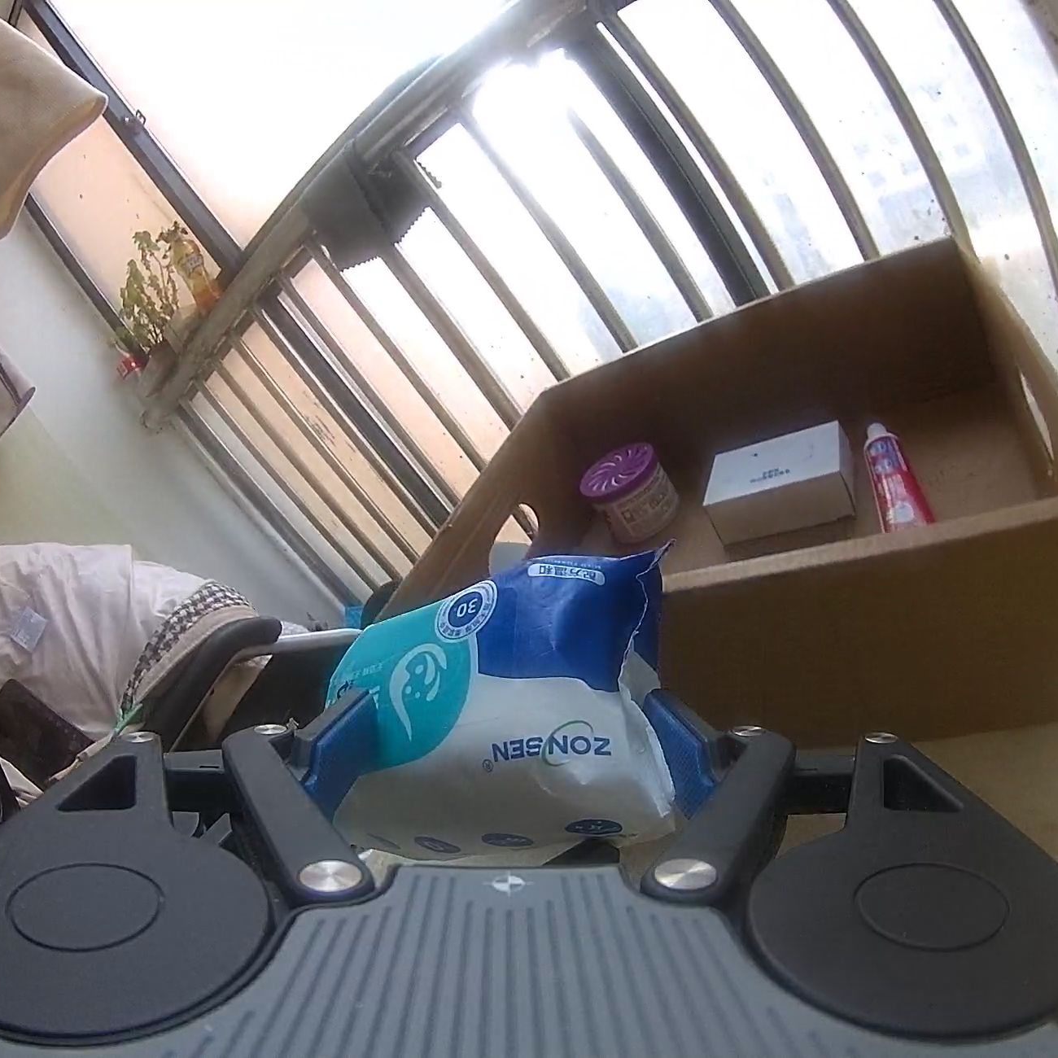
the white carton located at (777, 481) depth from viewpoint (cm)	34
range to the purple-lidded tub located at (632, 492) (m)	0.43
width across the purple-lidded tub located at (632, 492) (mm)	58
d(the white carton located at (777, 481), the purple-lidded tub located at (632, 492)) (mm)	118
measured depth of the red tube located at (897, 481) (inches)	11
